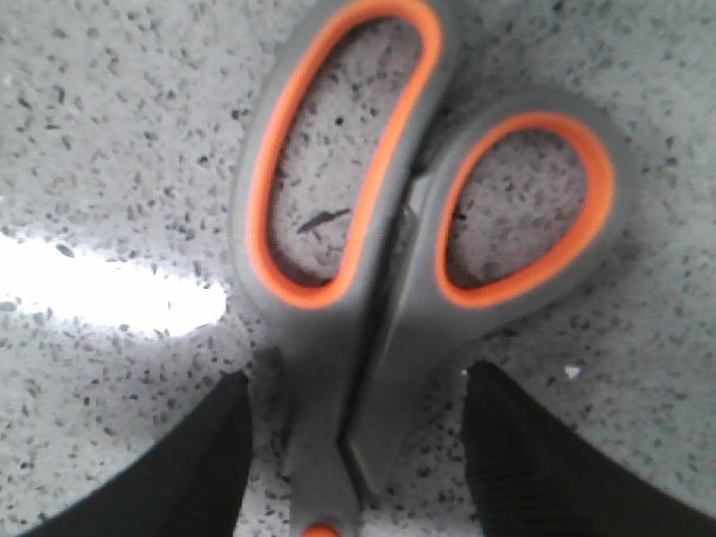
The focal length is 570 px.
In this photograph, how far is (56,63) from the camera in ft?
0.400

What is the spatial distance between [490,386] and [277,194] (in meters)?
0.060

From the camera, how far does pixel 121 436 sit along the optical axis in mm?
132

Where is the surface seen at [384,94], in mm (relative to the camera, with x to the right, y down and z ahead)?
(6, -38, 123)

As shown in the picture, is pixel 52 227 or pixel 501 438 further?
pixel 52 227

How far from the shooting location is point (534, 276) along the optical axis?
0.392 feet

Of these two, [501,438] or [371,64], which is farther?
[371,64]

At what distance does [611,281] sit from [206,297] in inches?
3.58

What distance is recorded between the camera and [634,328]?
131 mm

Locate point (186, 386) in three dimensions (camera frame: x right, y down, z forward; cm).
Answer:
(-3.9, 2.7, 13.1)

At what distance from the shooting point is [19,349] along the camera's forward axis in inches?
5.08

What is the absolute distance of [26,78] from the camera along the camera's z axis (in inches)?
4.80

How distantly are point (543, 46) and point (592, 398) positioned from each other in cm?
8.0

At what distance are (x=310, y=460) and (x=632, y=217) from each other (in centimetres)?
8.9

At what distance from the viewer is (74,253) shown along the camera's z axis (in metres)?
0.127

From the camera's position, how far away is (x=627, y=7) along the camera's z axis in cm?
12.3

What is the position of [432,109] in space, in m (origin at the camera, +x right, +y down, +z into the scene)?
(0.015, -0.031, 0.113)

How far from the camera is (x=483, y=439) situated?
0.337 ft

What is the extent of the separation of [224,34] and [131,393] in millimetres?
82

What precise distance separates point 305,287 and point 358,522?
0.054 meters
